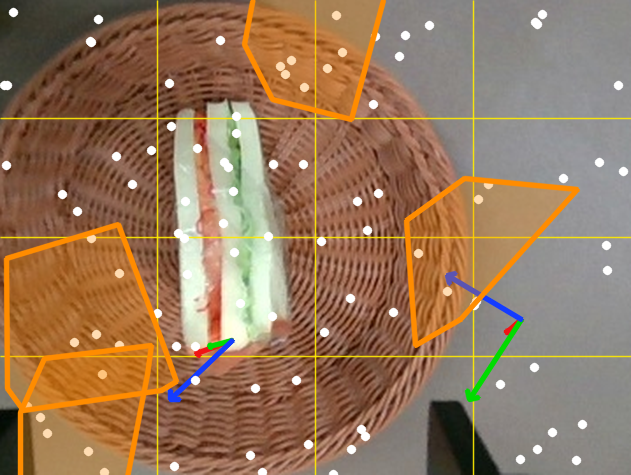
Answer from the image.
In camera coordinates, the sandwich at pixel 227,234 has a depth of 36.1 cm.
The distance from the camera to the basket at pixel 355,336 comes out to 46.5 cm.
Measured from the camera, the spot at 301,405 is 46.2 cm away.
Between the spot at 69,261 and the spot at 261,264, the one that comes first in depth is the spot at 261,264.
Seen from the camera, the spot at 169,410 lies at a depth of 46.5 cm.
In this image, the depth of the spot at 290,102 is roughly 41.7 cm.
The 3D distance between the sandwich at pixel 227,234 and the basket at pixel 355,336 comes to 14.5 cm.
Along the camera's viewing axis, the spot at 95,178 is 43.6 cm out.
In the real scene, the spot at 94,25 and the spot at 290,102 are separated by 13.5 cm, point to point.
